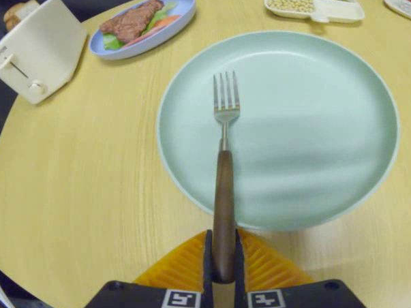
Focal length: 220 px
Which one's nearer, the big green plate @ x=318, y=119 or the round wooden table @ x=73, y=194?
the big green plate
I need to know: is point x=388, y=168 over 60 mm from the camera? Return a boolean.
true
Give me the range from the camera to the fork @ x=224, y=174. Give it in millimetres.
154 mm
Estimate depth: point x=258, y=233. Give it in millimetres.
149 mm
